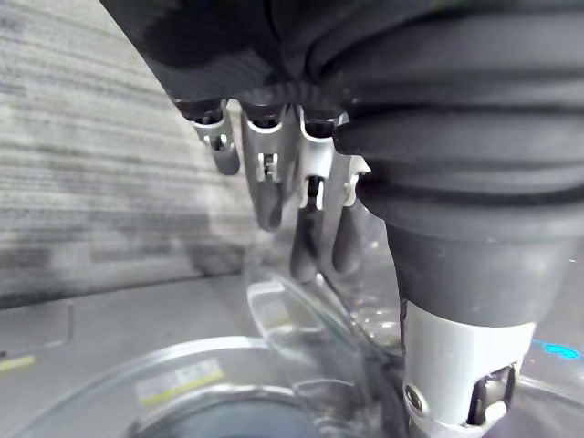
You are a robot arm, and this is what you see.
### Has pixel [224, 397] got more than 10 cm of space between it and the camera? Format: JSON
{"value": true}

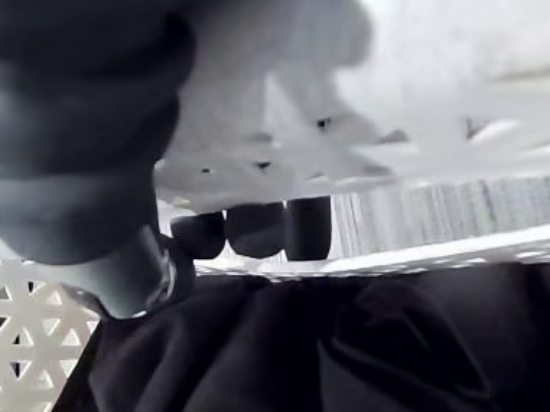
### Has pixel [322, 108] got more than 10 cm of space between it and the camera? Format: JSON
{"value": false}

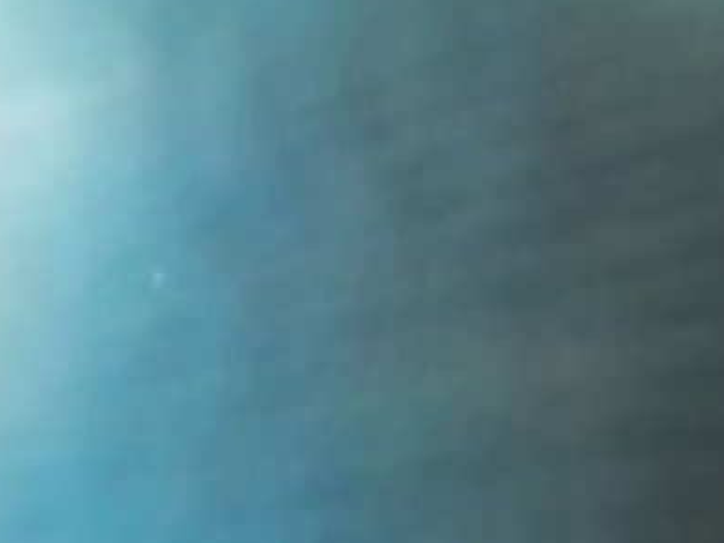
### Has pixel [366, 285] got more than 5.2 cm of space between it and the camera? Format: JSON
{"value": true}

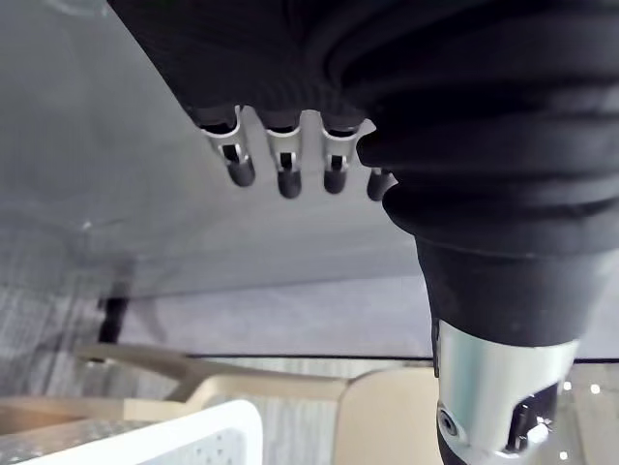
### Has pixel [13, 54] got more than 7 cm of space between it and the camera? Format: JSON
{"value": true}

